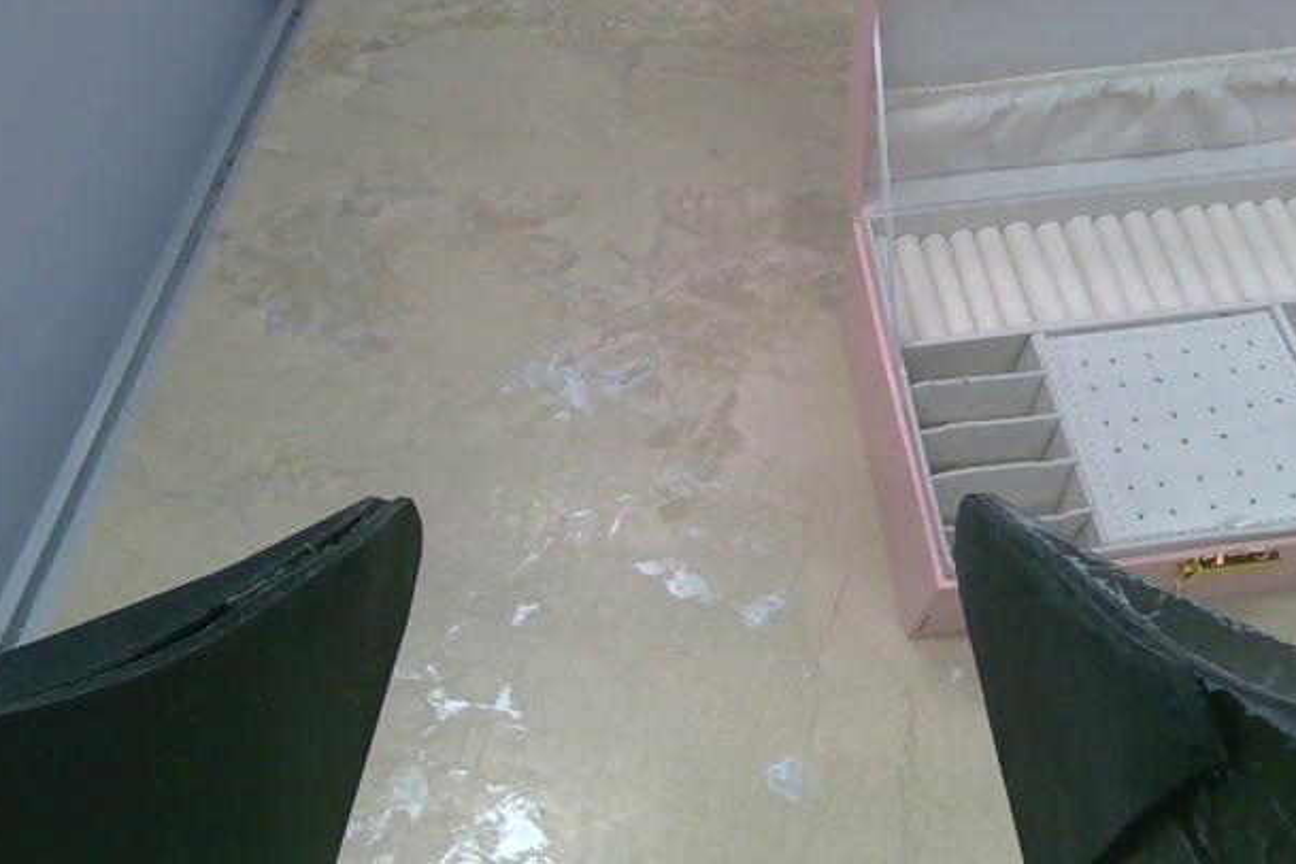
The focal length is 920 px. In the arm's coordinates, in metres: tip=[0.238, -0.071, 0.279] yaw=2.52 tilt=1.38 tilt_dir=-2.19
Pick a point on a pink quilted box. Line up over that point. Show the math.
Pink quilted box: at (1145, 358)
Going straight down, the gripper lands at: (723, 762)
Error right in the image: about 0.179 m
Error up in the image: about 0.145 m
Image right, in the arm's axes = (cos(yaw), sin(yaw)) = (cos(2.52), sin(2.52)) = (-0.813, 0.582)
Image up, in the arm's axes = (-sin(yaw), cos(yaw)) = (-0.582, -0.813)
Move = error right * image right + error up * image up = 0.179 * (-0.813, 0.582) + 0.145 * (-0.582, -0.813) = (-0.230, -0.014) m
Goal = tip + move = (0.238, -0.071) + (-0.230, -0.014) = (0.008, -0.085) m
Distance to move = sqrt((-0.230)^2 + (-0.014)^2) = 0.230 m
Lined up before the move (within 0.02 m)? 0.230 >= 0.02, so no
